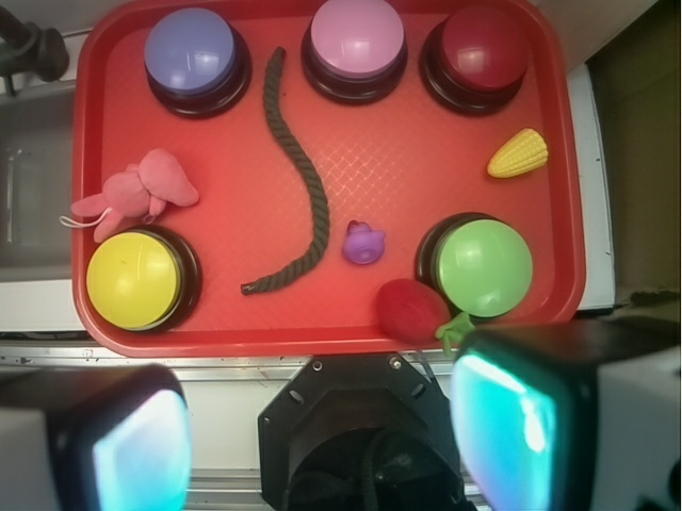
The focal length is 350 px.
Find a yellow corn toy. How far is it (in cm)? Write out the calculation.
Pixel: (519, 154)
Edges: (487, 170), (544, 142)
Size in the image = √((544 - 487)² + (170 - 142)²) = 64 px
Physical size ≈ 5.1 cm
Distance from the camera = focal length · physical size / size in the image = 350 · 5.1 / 64 = 27.9 cm
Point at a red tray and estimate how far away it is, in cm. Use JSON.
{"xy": [405, 171], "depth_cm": 29.4}
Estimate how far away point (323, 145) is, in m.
0.30
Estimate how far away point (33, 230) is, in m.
0.31
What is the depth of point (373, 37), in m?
0.27
